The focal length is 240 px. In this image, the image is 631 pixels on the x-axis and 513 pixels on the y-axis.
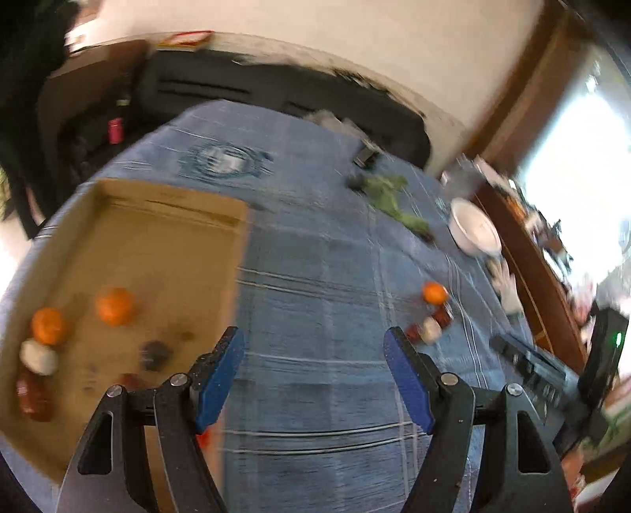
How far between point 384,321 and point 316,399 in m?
0.125

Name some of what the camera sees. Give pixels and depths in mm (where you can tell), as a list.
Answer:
- shallow cardboard tray [165,205]: 234 mm
- pale round fruit [38,357]

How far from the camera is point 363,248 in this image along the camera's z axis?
327 mm

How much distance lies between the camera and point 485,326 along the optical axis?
13.09 inches

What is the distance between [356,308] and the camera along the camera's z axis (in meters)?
0.266

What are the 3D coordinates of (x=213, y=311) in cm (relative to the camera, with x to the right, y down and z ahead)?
(-9.0, 4.1, 20.2)

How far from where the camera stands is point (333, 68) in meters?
1.090

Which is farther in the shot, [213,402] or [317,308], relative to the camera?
[317,308]

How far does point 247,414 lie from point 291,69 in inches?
56.70

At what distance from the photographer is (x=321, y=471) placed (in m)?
0.145

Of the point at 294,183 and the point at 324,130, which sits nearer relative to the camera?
the point at 294,183

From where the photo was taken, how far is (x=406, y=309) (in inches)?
11.52

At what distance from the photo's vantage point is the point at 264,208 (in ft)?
1.009

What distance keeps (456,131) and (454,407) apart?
1.844 metres

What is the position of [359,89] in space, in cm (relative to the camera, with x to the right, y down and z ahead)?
(24.9, -97.4, 107.3)

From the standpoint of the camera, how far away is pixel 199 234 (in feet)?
0.803

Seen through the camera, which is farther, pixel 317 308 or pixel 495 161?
pixel 495 161

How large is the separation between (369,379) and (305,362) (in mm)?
67
